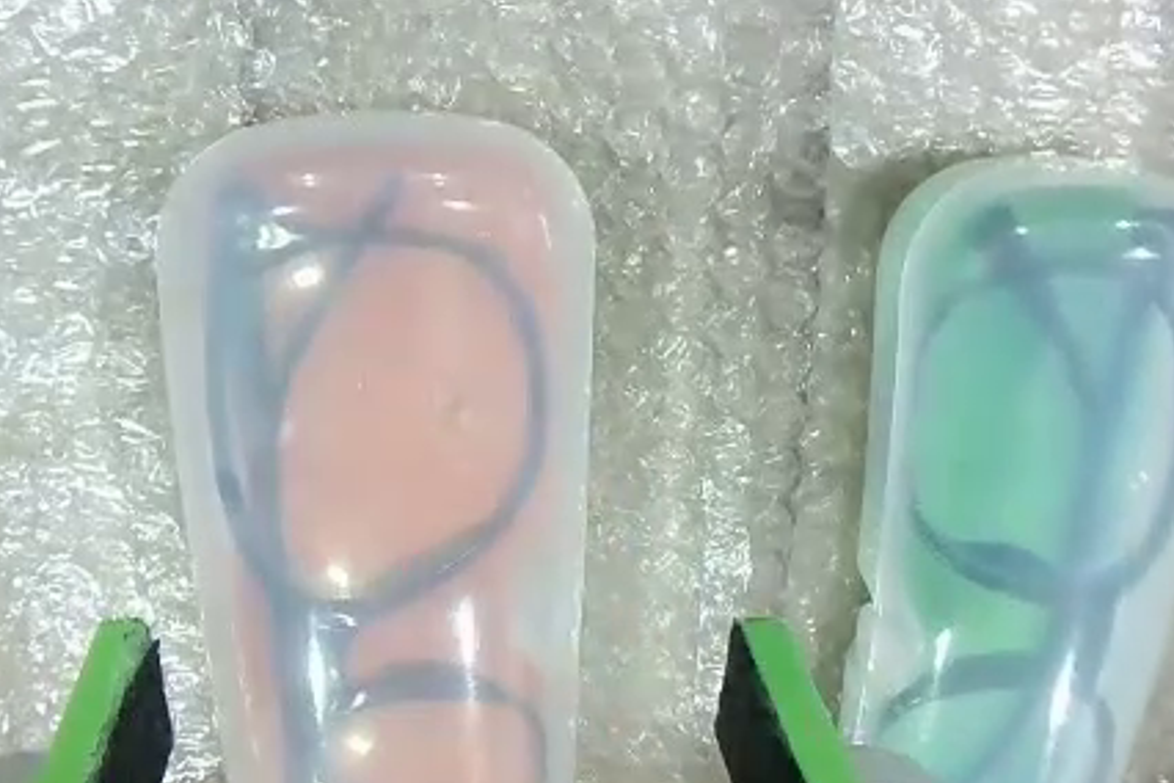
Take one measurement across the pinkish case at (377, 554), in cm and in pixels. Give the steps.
Real size ~ 7.0 cm
Endpoints: (194, 554), (582, 554)
Size in pixels = 582 - 194 = 388 px
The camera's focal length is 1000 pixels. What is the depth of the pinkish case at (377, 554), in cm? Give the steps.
Distance from the camera = focal length * real size / size in pixels = 1000 * 7.0 / 388 = 18.0 cm
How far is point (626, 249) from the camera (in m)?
0.158
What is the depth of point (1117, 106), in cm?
14.8
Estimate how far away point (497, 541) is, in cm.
17.4
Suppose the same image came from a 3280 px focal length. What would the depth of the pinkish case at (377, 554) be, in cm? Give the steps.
Distance from the camera = focal length * real size / size in pixels = 3280 * 7.0 / 388 = 59.2 cm
